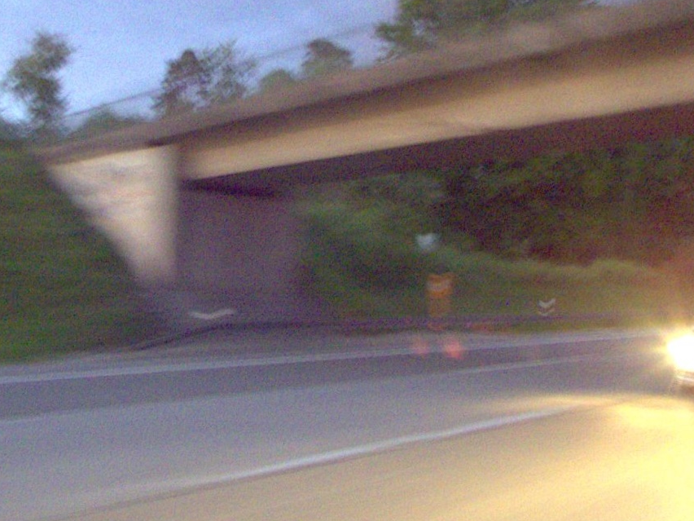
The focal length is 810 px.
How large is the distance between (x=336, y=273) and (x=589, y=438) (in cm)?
2263

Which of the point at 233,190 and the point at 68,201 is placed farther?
the point at 233,190

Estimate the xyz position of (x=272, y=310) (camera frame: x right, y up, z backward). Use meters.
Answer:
(-2.34, -1.50, -25.47)

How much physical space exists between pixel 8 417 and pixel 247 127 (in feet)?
45.9

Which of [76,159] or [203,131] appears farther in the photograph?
[76,159]

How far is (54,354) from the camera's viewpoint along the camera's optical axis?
17.2 metres

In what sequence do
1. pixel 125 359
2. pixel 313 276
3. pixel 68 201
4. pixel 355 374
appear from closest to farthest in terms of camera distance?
pixel 355 374 < pixel 125 359 < pixel 68 201 < pixel 313 276

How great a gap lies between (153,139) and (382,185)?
3475 centimetres

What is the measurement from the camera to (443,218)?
63.7 m

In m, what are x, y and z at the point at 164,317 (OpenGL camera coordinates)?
(-4.98, -1.49, -21.66)

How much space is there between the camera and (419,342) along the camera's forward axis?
27.0m

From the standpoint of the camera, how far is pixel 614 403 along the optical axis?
39.4ft

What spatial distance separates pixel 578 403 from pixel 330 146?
34.9 ft

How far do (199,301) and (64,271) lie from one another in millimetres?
4266

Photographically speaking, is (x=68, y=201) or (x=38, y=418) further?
(x=68, y=201)

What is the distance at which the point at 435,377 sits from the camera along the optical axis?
598 inches

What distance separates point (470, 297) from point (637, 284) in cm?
2445

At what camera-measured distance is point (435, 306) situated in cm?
3556

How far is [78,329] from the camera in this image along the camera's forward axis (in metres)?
19.2

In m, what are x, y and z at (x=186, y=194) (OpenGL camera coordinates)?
(-4.78, 1.92, -23.81)

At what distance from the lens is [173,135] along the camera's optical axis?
23.1 metres

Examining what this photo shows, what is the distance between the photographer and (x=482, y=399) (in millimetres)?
12082

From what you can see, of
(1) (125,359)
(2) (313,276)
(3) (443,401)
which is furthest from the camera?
(2) (313,276)
